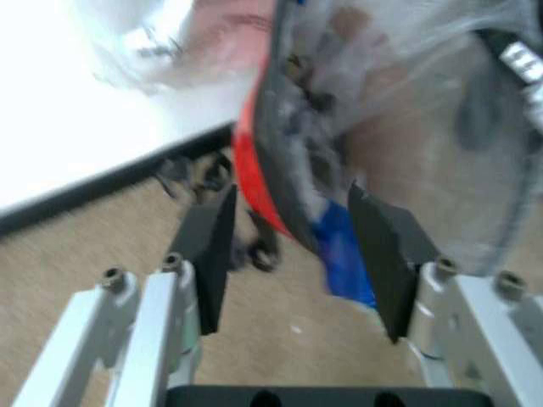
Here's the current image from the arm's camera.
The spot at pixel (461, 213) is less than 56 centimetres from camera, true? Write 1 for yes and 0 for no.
1
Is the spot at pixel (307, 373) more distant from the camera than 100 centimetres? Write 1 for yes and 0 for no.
0
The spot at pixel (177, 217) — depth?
~52.8 centimetres
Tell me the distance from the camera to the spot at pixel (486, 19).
~22.6 centimetres
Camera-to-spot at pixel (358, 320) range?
~48.2 centimetres
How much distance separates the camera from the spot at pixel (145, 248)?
~50.0 centimetres
